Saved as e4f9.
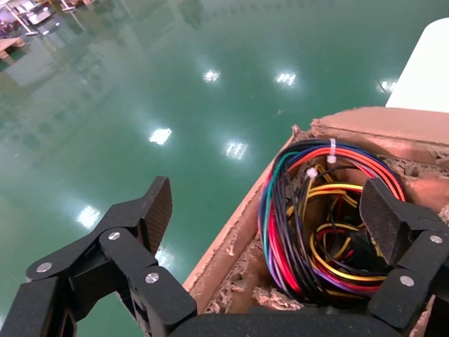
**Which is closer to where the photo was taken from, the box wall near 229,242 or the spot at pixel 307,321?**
The spot at pixel 307,321.

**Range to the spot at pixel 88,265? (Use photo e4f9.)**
10.3 cm.

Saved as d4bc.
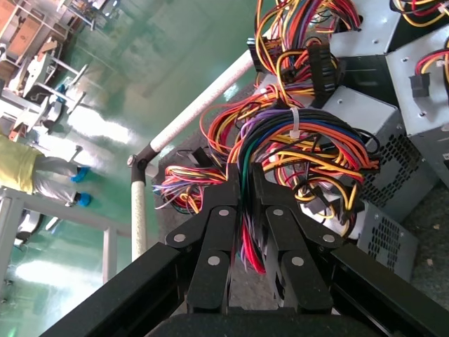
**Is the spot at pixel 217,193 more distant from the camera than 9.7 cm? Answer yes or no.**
Yes.

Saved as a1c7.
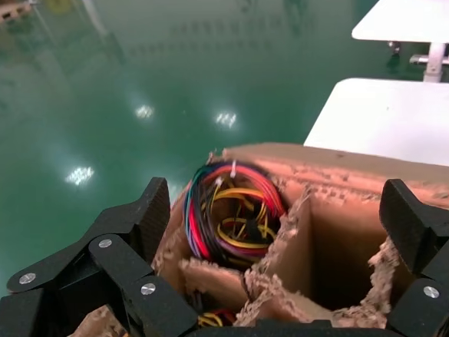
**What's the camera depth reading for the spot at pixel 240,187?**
30.7 cm.

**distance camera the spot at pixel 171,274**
28.0 cm.

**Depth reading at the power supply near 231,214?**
32.4 cm.

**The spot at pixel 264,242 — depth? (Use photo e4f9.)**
16.1 cm.

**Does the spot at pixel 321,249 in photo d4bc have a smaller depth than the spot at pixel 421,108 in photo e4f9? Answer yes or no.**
Yes.

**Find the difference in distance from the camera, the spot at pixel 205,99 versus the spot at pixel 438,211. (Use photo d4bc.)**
27.7 cm.

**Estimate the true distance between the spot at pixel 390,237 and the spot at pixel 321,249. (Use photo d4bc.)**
23.4 cm.

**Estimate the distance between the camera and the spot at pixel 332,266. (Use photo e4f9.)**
15.8 cm.

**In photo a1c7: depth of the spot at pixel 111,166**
208.5 cm.

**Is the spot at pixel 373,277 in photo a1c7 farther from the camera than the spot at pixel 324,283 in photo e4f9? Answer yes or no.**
Yes.

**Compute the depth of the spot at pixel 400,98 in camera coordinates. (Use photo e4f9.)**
54.4 cm.

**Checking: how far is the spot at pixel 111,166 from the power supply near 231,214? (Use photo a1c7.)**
188.8 cm.

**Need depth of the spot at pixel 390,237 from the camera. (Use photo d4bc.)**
29.6 cm.

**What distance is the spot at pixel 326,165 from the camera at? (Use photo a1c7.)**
28.6 cm.

